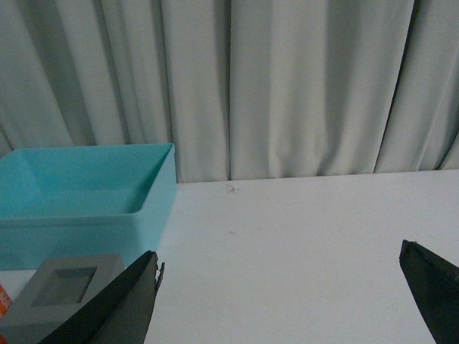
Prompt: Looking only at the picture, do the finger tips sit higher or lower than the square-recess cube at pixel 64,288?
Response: higher

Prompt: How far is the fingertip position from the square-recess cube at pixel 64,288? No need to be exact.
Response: 0.34 m

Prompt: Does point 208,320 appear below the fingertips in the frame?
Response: yes

